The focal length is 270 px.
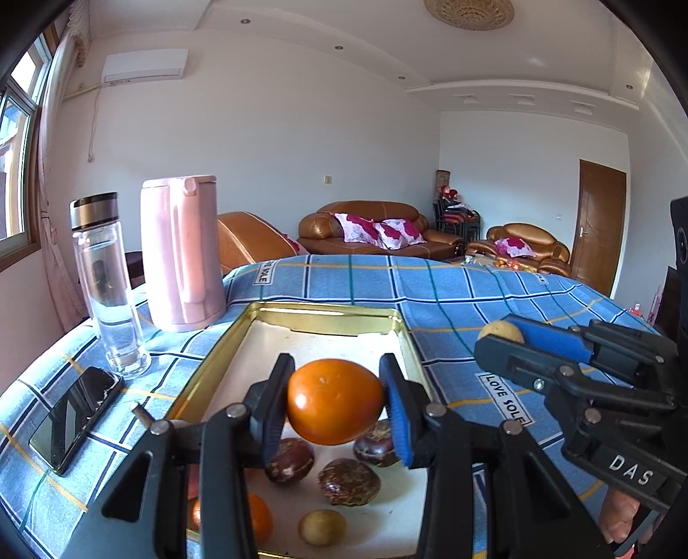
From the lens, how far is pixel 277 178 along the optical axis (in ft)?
8.062

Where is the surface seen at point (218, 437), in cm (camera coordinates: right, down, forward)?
(-3.4, 4.1, 6.2)

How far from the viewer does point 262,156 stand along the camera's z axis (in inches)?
89.50

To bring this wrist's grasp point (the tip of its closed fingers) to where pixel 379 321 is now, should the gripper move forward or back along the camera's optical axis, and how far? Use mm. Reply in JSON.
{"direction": "forward", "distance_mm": 204}

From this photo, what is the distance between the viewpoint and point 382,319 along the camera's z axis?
33.2cm

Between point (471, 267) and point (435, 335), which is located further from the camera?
point (471, 267)

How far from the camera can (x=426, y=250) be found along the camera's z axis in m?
2.799

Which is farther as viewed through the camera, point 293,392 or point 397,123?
point 397,123

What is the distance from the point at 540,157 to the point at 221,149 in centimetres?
435.8

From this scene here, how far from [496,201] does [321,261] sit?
4.262m

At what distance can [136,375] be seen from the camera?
9.48 inches

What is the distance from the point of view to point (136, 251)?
1639 mm

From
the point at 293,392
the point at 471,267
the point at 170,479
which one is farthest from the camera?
the point at 471,267

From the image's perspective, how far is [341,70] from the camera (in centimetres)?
238.2

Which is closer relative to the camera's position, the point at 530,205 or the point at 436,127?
the point at 530,205

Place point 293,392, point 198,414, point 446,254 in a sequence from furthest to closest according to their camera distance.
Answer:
1. point 446,254
2. point 198,414
3. point 293,392

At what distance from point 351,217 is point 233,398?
100.66 inches

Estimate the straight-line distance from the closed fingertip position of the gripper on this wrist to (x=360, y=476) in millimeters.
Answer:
84

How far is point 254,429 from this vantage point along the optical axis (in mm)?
71

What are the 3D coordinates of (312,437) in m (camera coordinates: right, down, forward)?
(-0.008, 0.051, 0.083)

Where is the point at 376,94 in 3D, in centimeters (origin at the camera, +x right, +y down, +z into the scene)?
(55.4, -274.5, 282.9)

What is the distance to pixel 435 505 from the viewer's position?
4.2 cm

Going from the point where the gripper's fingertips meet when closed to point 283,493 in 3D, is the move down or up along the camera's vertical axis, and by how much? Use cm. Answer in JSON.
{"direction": "down", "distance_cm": 10.2}

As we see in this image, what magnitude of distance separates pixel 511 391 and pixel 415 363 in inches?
5.47

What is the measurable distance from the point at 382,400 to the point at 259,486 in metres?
0.128

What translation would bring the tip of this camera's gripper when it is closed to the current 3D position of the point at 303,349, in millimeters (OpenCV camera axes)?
(-40, 33, 184)

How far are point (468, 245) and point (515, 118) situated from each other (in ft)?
8.193
